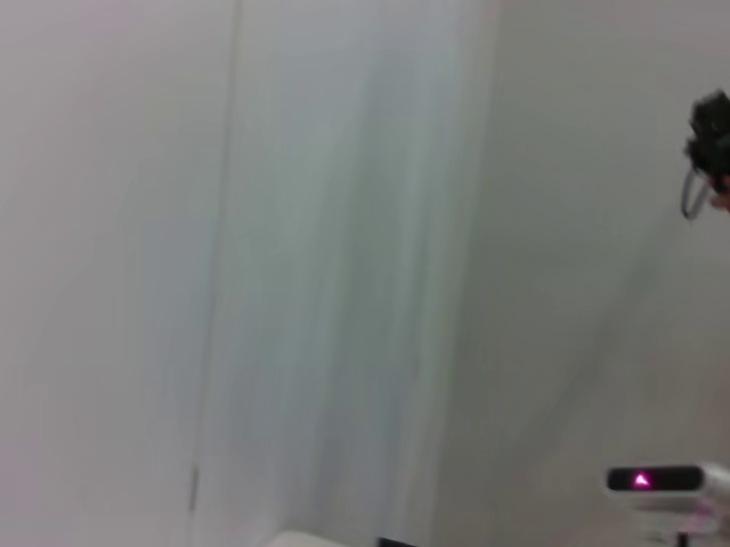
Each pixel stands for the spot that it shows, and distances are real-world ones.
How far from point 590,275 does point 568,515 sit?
1.664 ft

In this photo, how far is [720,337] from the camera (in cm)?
141.6

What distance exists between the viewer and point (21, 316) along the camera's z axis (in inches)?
16.82

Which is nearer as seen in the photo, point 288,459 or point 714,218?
point 288,459

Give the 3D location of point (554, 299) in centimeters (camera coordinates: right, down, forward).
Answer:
(41.7, 4.7, 147.9)

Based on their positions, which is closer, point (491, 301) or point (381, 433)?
point (381, 433)

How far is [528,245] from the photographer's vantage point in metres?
1.49

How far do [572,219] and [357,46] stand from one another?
2.695 ft

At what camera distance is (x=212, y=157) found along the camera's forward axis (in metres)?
0.58

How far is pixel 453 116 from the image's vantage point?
1.24 metres

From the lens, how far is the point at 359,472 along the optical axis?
1.09 metres

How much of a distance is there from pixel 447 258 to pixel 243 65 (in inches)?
32.97

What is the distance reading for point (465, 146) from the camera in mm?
1355

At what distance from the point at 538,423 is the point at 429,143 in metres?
0.69

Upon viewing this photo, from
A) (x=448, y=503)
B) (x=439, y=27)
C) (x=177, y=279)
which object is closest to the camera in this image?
(x=177, y=279)

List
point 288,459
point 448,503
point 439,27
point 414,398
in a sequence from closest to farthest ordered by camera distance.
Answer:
point 288,459
point 439,27
point 414,398
point 448,503

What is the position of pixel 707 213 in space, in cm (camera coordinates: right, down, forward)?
(70.5, -12.8, 141.6)

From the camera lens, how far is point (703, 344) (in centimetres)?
142.3

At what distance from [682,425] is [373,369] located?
74.7cm

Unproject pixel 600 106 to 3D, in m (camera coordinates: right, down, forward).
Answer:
(0.501, -0.353, 1.447)

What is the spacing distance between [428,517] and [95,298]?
1.22 metres

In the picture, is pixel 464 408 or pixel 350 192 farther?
pixel 464 408

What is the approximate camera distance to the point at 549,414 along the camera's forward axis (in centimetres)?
148.0
